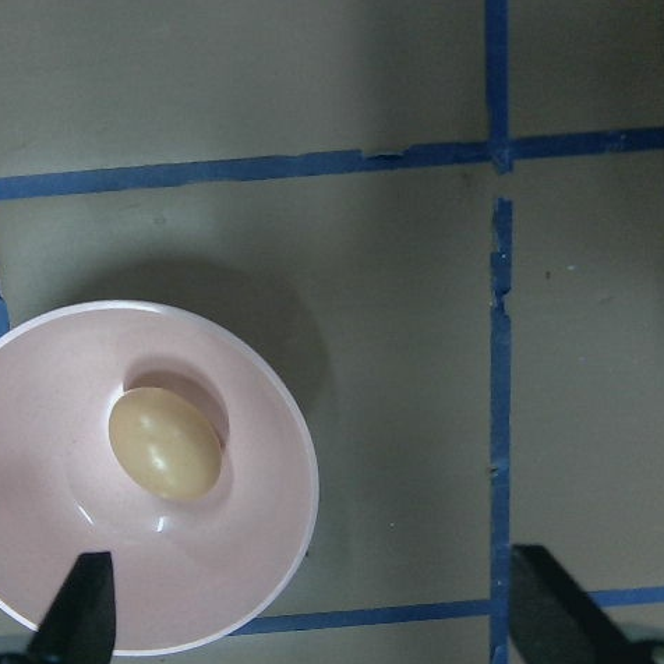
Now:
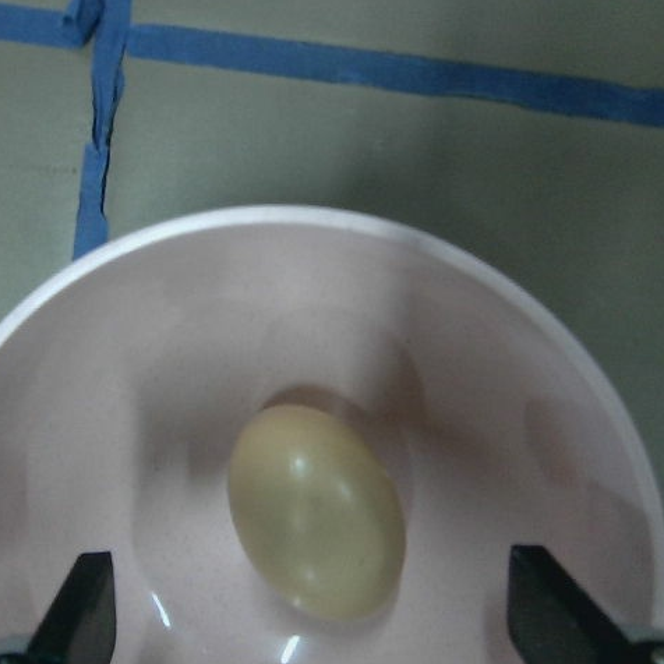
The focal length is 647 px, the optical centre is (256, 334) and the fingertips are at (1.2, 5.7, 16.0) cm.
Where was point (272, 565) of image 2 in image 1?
[145, 478]
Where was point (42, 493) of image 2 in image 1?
[5, 469]
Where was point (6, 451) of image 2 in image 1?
out of view
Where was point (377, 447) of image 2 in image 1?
[196, 400]
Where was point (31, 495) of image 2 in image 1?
out of view
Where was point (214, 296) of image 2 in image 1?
[76, 346]
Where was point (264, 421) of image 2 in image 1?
[121, 403]
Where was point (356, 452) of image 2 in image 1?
[179, 409]
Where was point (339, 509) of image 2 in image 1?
[176, 442]
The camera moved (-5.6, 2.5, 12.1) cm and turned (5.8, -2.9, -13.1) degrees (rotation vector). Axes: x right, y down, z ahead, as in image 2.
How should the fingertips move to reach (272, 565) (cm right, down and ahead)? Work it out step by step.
Same point in image 1: (145, 478)
Lens distortion: small
Corrected for the turn = (145, 478) rotated by (-5.8, 2.9, 13.1) degrees = (138, 520)
Shift in x = 138 − 272 = -134 px
Pixels from centre = 138 − 256 = -118 px
Depth = (focal length × move right − pixels from centre × move ahead) ÷ shift = (647 × (-5.6) − (-118) × 12.1) ÷ (-134) = (-3623.2 − (-1427.8)) ÷ (-134) = -2195.4 ÷ (-134) = 16.4 cm
Right of the camera = (x − centre x) × depth ÷ focal length = (272 − 256) × 16.4 ÷ 647 = 0.4 cm
Down from the camera = (y − centre y) × depth ÷ focal length = (565 − 334) × 16.4 ÷ 647 = 5.9 cm
From the fingertips = (right, down, depth) − fingertips = (0.4, 5.9, 16.4) − (1.2, 5.7, 16.0) = (-0.8, 0.2, 0.4) cm
Would the fingertips close on that exact spot? yes
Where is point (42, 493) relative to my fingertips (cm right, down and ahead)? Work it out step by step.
Same point in image 1: (5, 469)
Lens distortion: small
Corrected for the turn = (5, 469) rotated by (-5.8, 2.9, 13.1) degrees = (5, 477)
Shift in x = 5 − 42 = -37 px
Pixels from centre = 5 − 256 = -251 px
Depth = (focal length × move right − pixels from centre × move ahead) ÷ shift = (647 × (-5.6) − (-251) × 12.1) ÷ (-37) = (-3623.2 − (-3037.1)) ÷ (-37) = -586.1 ÷ (-37) = 15.8 cm
Right of the camera = (x − centre x) × depth ÷ focal length = (42 − 256) × 15.8 ÷ 647 = -5.2 cm
Down from the camera = (y − centre y) × depth ÷ focal length = (493 − 334) × 15.8 ÷ 647 = 3.9 cm
From the fingertips = (right, down, depth) − fingertips = (-5.2, 3.9, 15.8) − (1.2, 5.7, 16.0) = (-6.4, -1.8, -0.2) cm
Would the fingertips close on that exact spot? no
